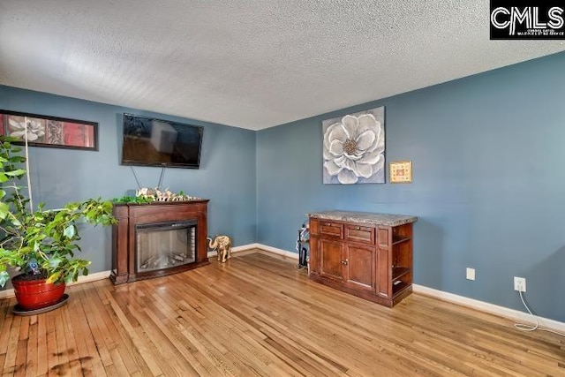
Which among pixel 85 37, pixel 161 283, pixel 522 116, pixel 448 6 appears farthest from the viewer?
pixel 161 283

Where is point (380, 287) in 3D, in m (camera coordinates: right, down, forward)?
(1.05, 1.06, 2.73)

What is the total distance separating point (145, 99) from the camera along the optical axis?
340 cm

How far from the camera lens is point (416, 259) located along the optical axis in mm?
3066

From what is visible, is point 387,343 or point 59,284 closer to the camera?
point 387,343

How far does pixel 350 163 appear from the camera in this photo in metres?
3.68

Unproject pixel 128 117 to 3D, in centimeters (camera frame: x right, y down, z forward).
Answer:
(-214, -98, 356)

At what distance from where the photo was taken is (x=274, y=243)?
492 centimetres

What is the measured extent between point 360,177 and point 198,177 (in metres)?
2.75

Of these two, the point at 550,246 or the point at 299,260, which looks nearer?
the point at 550,246

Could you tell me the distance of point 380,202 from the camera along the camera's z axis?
11.2 feet

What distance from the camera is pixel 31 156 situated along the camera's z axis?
10.1 ft

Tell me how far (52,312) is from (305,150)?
3.78 meters

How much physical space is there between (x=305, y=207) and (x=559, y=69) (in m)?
3.26

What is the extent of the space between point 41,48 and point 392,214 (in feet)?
12.7

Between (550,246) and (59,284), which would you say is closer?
(550,246)

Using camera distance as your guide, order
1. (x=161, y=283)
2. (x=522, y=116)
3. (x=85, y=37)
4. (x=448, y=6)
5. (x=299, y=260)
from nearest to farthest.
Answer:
(x=448, y=6) → (x=85, y=37) → (x=522, y=116) → (x=161, y=283) → (x=299, y=260)

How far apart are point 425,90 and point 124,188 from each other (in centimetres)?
424

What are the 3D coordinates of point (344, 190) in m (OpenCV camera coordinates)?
(0.93, 0.03, 3.81)

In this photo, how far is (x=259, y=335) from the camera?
84.8 inches

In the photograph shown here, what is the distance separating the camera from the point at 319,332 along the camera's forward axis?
7.24ft

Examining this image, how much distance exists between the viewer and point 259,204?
532 cm

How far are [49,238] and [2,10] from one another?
259 centimetres
